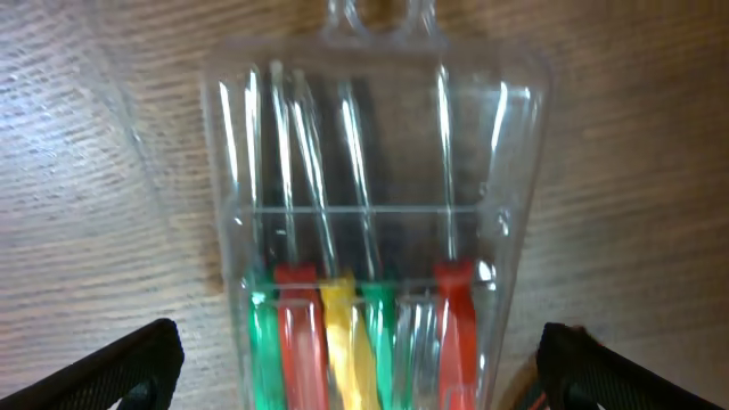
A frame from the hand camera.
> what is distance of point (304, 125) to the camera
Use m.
It's about 0.094 meters away.
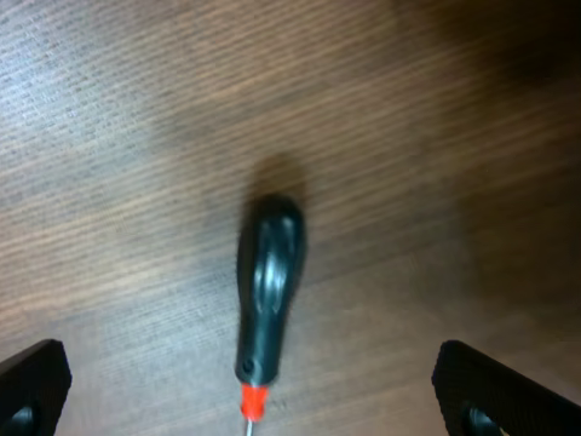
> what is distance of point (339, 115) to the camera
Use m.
It's about 0.129 meters away.
